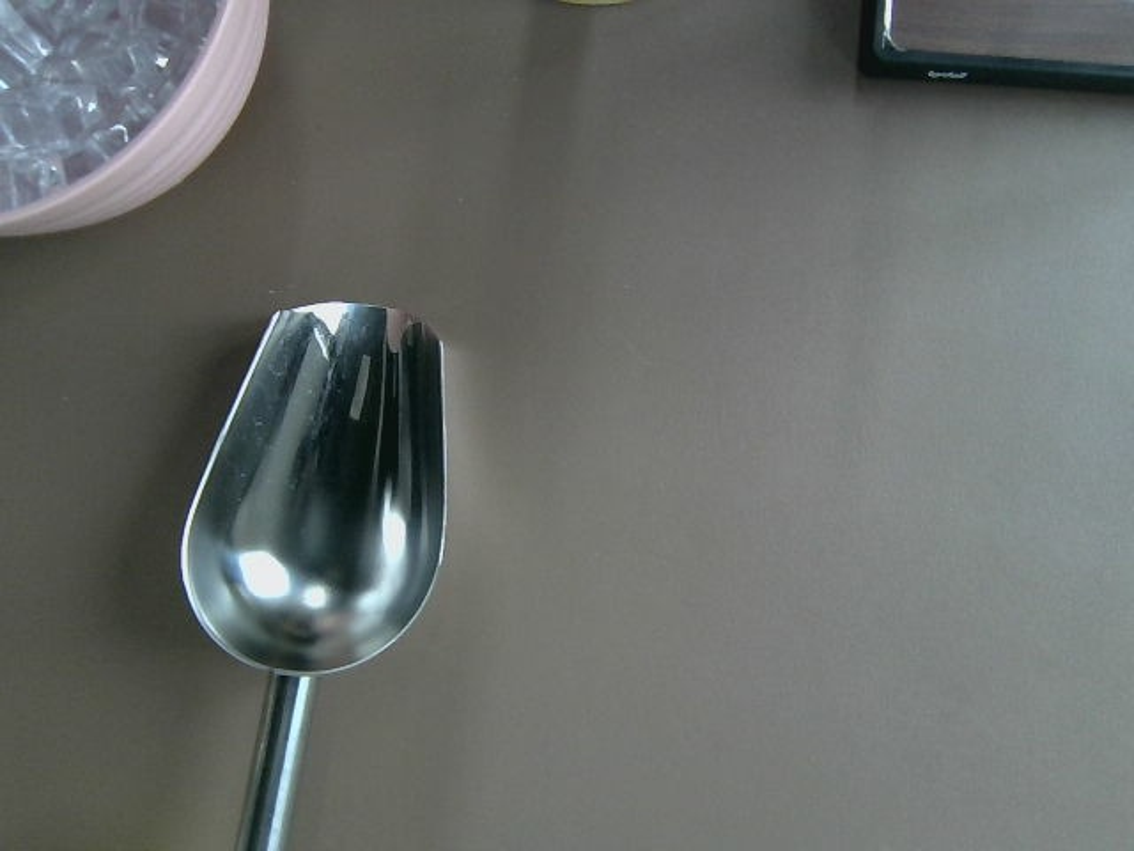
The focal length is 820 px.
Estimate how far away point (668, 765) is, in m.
0.344
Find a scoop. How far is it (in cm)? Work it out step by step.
Position in the image: (318, 516)
Opposite edges: (185, 527), (414, 619)
Size in pixels = √((414 - 185)² + (619 - 527)²) = 247 px
Actual size ≈ 9.3 cm
Depth = focal length · actual size / size in pixels = 820 · 9.3 / 247 = 30.9 cm
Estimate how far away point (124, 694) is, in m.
0.347
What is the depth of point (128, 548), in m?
0.348
